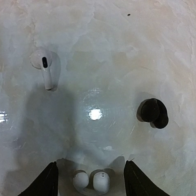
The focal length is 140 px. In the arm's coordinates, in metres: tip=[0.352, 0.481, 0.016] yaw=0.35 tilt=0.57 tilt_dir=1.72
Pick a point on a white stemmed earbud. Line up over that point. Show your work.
White stemmed earbud: at (45, 67)
Spot straight below the gripper: (90, 166)
Error right in the picture ≈ -0.031 m
Error up in the picture ≈ 0.072 m
Picture right, in the arm's axes = (cos(yaw), sin(yaw)) = (cos(0.35), sin(0.35)) = (0.939, 0.343)
Picture up, in the arm's axes = (-sin(yaw), cos(yaw)) = (-0.343, 0.939)
Move = error right × picture right + error up × picture up = -0.031 × (0.939, 0.343) + 0.072 × (-0.343, 0.939) = (-0.054, 0.057) m
Target = tip + move = (0.352, 0.481) + (-0.054, 0.057) = (0.298, 0.538) m
Distance to move = √((-0.054)² + 0.057²) = 0.079 m
Lined up already (within 0.02 m)? 0.079 ≥ 0.02, so no
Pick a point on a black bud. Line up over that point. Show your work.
Black bud: at (153, 113)
Spot straight below the gripper: (90, 166)
Error right in the picture ≈ 0.048 m
Error up in the picture ≈ 0.040 m
Picture right, in the arm's axes = (cos(yaw), sin(yaw)) = (cos(0.35), sin(0.35)) = (0.939, 0.343)
Picture up, in the arm's axes = (-sin(yaw), cos(yaw)) = (-0.343, 0.939)
Move = error right × picture right + error up × picture up = 0.048 × (0.939, 0.343) + 0.040 × (-0.343, 0.939) = (0.031, 0.054) m
Target = tip + move = (0.352, 0.481) + (0.031, 0.054) = (0.383, 0.535) m
Distance to move = √(0.031² + 0.054²) = 0.062 m
Lined up already (within 0.02 m)? 0.062 ≥ 0.02, so no
